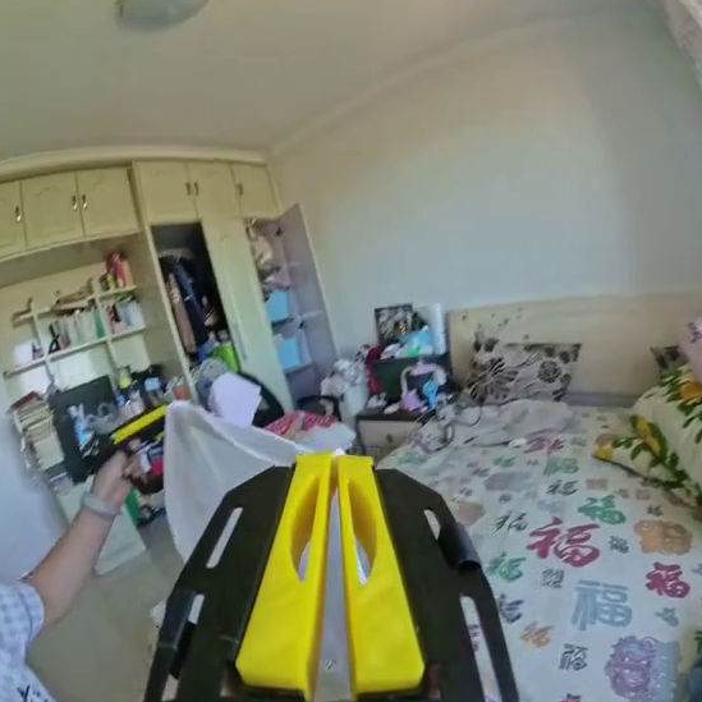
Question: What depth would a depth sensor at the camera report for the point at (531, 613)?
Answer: 0.6 m

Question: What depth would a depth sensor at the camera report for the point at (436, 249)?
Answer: 2.4 m

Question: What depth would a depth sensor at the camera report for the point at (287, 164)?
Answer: 3.0 m

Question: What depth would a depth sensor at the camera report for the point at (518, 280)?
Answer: 2.0 m

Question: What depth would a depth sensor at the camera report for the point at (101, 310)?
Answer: 2.4 m

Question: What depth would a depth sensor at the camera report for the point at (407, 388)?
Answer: 2.2 m

